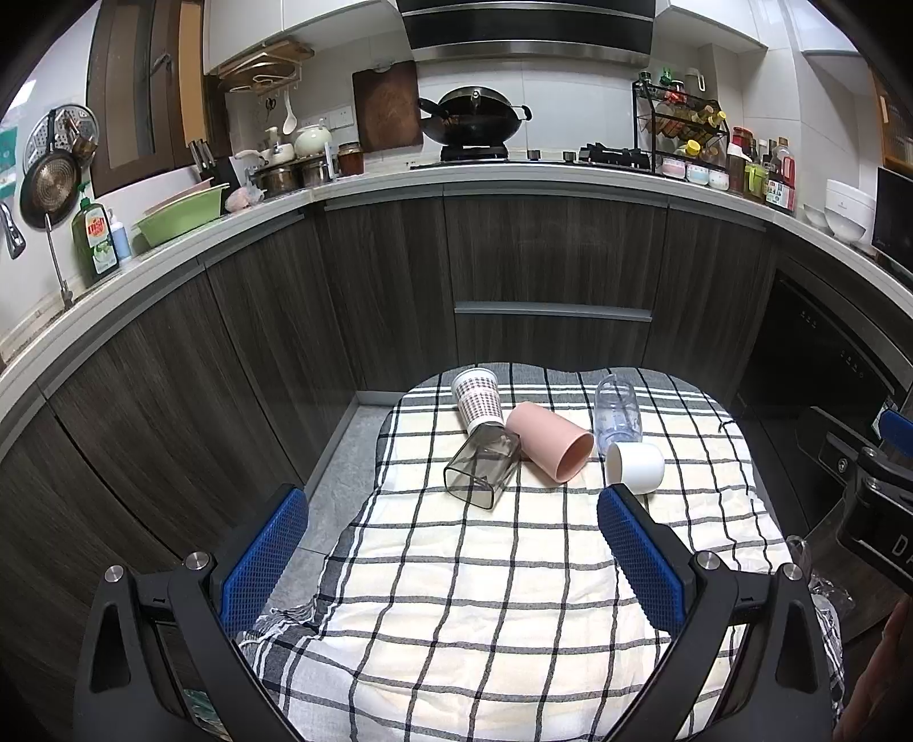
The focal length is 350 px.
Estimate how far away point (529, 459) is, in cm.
47.1
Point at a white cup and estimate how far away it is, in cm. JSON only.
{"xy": [632, 464], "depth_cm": 37.0}
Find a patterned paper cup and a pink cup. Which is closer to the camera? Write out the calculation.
Patterned paper cup: pixel (477, 395), depth ≈ 49.8 cm
Pink cup: pixel (553, 442), depth ≈ 41.2 cm
Comparison: 41.2 < 49.8
Answer: pink cup
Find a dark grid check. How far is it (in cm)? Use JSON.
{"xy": [455, 619], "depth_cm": 30.3}
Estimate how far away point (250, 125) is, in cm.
103.1
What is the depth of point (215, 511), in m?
0.580
